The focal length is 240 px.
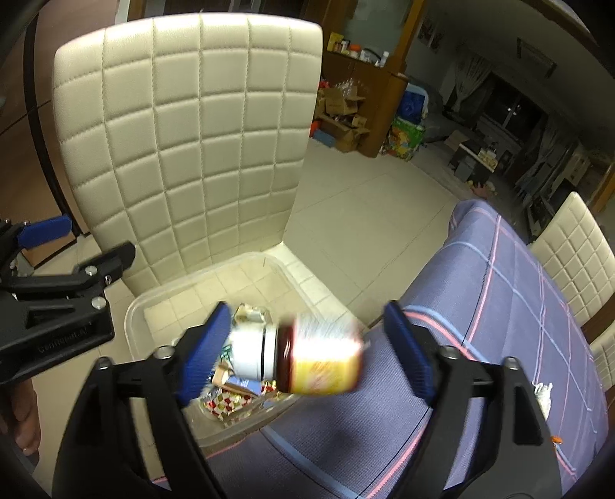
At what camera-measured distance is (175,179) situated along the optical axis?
0.952 feet

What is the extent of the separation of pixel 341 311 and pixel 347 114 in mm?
1887

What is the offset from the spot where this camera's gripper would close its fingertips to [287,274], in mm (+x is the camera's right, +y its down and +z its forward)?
(-31, 8, 236)

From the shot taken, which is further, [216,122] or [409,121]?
[409,121]

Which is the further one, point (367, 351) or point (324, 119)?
point (324, 119)

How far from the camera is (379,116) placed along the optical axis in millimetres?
1814

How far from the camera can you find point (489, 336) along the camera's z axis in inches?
7.58

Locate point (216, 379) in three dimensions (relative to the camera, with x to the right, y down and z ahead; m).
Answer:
(-0.150, 0.220, 0.326)

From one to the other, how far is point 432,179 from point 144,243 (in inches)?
102.64

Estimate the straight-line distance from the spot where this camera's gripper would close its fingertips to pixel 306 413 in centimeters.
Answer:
9.3

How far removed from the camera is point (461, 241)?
0.303m

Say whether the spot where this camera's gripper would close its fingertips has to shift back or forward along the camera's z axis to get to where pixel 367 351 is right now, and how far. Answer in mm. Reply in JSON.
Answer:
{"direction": "forward", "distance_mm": 61}

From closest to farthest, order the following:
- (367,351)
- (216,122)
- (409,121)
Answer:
(367,351), (216,122), (409,121)

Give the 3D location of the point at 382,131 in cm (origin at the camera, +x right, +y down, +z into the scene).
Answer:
(69.8, -105.6, 193.3)

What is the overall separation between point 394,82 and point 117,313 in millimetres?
2411

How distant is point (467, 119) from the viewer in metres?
4.026

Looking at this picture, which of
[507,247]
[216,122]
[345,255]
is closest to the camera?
[216,122]

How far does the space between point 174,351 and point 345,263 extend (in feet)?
3.906

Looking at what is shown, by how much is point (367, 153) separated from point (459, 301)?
215.0 cm

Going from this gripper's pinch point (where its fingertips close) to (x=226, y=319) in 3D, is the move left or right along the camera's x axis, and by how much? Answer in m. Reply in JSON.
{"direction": "left", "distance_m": 0.040}

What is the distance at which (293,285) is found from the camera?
35.5 centimetres

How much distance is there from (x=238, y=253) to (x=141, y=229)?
250 millimetres

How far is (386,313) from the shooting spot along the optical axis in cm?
11.0

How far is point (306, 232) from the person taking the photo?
1312 millimetres

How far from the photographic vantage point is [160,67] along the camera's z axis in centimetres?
17.4

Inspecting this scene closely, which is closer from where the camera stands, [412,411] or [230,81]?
[412,411]

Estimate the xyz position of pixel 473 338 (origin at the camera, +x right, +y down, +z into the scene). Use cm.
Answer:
(17.2, 9.6, 18.7)
